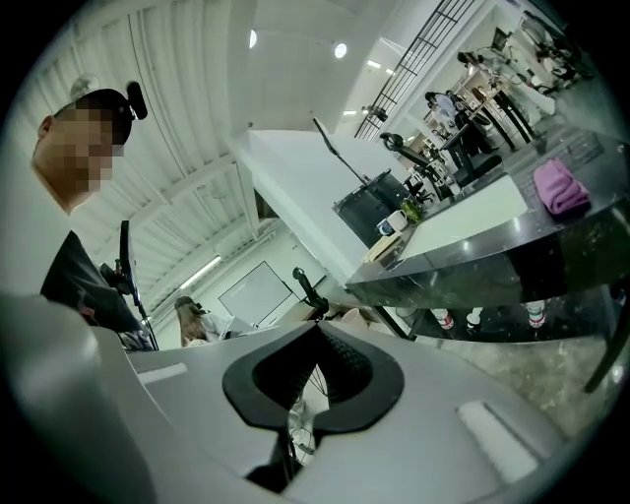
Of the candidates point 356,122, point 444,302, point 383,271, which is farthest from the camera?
point 356,122

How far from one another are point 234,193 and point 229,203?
0.786 ft

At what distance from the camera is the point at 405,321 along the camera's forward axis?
40.05 inches

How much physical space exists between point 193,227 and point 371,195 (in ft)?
9.631

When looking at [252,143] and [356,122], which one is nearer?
[252,143]

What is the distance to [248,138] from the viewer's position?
4.260ft

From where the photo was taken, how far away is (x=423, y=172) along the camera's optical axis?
1030mm

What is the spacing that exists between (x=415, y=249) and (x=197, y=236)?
3374mm

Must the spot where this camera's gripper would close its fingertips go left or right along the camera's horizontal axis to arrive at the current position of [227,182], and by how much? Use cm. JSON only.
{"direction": "left", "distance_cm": 143.9}

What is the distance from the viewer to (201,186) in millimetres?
1725

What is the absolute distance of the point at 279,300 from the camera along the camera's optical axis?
9.706 feet

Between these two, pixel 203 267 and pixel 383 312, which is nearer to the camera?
pixel 383 312

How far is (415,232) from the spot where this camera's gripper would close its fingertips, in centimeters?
66.8

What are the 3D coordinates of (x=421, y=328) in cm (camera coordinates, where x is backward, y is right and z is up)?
(-68.8, 59.3, -45.4)

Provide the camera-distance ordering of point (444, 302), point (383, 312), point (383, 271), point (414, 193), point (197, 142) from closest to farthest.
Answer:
point (444, 302), point (383, 271), point (383, 312), point (197, 142), point (414, 193)

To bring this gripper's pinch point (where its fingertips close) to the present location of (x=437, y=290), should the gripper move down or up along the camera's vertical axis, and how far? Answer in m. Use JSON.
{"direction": "down", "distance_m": 0.055}

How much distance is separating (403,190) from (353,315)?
1.941m

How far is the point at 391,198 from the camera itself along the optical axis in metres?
1.915

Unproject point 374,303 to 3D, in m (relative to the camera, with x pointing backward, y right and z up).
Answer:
(-0.631, 0.259, -0.251)

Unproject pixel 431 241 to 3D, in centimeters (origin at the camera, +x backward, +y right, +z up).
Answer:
(-40.7, 36.3, 2.2)

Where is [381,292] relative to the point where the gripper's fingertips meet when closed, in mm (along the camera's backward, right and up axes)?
(-422, 250, -115)

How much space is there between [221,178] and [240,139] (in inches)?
36.08

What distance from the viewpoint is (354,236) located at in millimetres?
1277

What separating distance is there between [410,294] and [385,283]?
9.2 centimetres

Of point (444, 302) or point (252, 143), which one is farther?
point (252, 143)

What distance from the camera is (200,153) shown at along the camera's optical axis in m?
1.347

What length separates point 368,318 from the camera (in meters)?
1.702
